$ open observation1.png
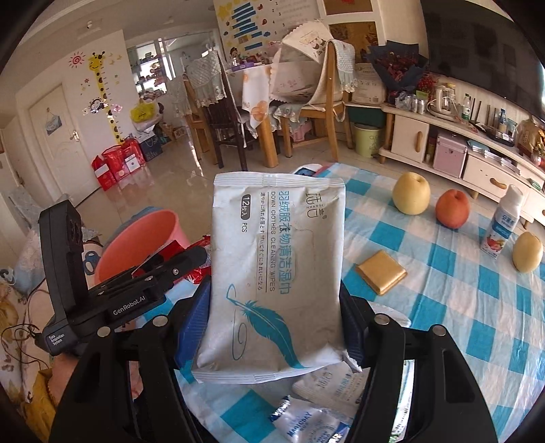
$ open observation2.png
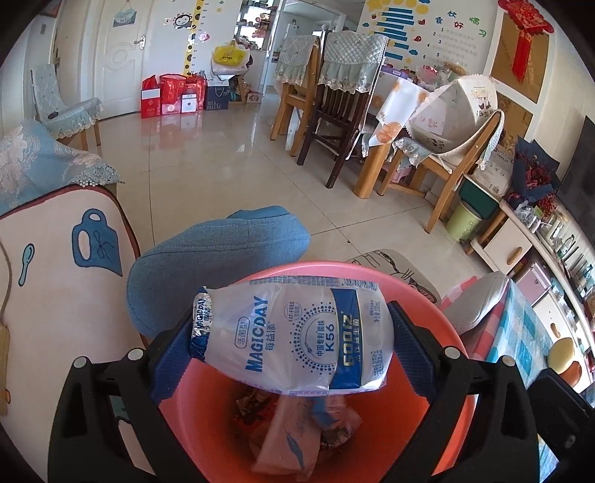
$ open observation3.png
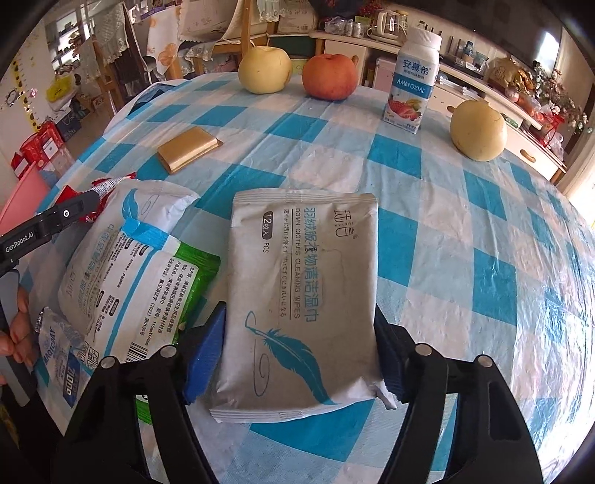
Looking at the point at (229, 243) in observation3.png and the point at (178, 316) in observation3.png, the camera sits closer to the point at (178, 316) in observation3.png.
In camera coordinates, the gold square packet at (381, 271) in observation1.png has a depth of 26.9 centimeters.
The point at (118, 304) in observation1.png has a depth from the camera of 10.5 centimeters.
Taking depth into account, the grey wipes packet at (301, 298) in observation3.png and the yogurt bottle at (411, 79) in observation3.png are 25.5 centimeters apart.
